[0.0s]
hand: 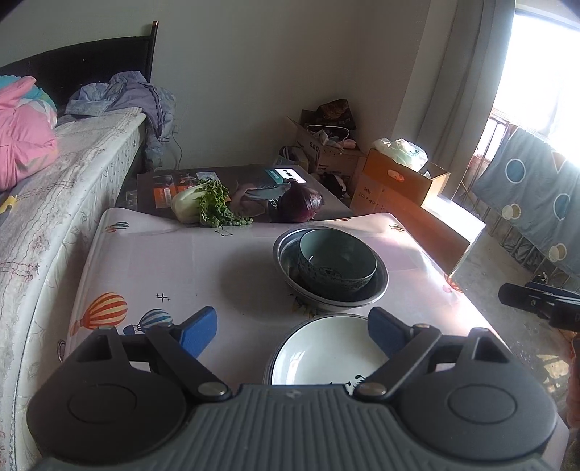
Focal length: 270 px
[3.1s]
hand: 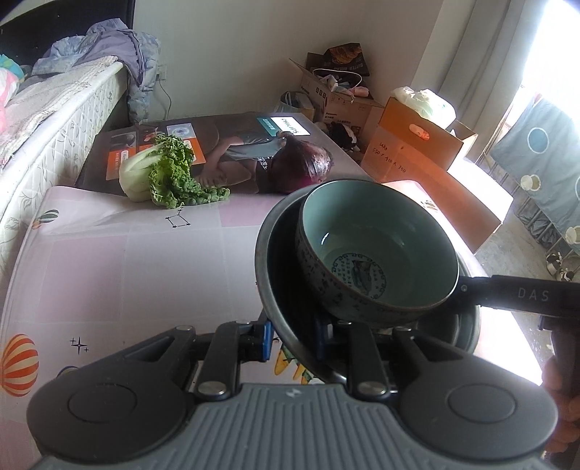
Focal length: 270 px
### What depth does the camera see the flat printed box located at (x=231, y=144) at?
The flat printed box located at (x=231, y=144) sits about 50.6 cm away.

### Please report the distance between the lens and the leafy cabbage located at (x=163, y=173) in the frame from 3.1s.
Depth: 32.2 cm.

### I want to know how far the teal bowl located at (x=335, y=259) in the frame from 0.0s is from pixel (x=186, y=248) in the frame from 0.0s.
roughly 23.2 cm

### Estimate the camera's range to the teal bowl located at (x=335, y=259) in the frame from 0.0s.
Depth: 41.1 cm.

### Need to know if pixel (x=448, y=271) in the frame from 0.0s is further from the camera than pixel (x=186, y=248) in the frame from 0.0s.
yes

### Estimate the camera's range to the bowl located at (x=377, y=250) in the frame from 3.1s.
Depth: 20.3 cm.

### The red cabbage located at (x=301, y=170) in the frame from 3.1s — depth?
38.8 cm from the camera.

